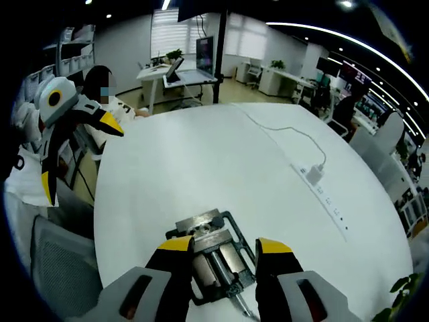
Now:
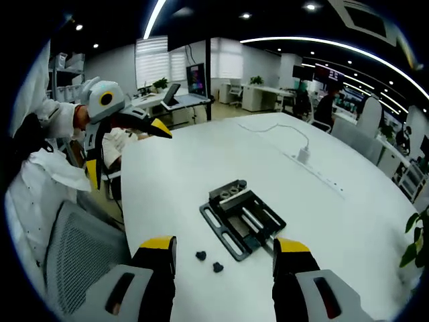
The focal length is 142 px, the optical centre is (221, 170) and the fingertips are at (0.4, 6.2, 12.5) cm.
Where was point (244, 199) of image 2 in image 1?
[217, 243]
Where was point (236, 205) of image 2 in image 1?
[205, 249]
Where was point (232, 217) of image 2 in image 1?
[199, 261]
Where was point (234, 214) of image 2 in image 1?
[202, 256]
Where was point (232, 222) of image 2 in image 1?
[198, 267]
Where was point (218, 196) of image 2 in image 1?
[185, 231]
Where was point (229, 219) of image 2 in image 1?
[195, 262]
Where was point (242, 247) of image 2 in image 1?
[205, 293]
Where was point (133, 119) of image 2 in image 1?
[85, 115]
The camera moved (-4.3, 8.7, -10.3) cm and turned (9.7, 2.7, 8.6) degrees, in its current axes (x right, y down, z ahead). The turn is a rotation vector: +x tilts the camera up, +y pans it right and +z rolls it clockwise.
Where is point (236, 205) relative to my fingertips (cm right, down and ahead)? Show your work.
In image 1: (205, 249)
Lens distortion: too large to triangulate
Depth by eye ≈ 27.4 cm
Right of the camera ≈ 3.0 cm
Down from the camera ≈ 6.9 cm
Offset = (right, down, depth) - fingertips = (3.0, 6.9, 27.4) - (0.4, 6.2, 12.5) = (2.6, 0.7, 14.9) cm
Between the fingers? no
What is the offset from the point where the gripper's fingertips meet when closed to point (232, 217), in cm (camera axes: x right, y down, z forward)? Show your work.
In image 1: (199, 261)
Lens distortion: too large to triangulate
Depth by eye ≈ 27.1 cm
Right of the camera ≈ 2.3 cm
Down from the camera ≈ 9.3 cm
Offset = (right, down, depth) - fingertips = (2.3, 9.3, 27.1) - (0.4, 6.2, 12.5) = (1.9, 3.1, 14.6) cm
Between the fingers? no
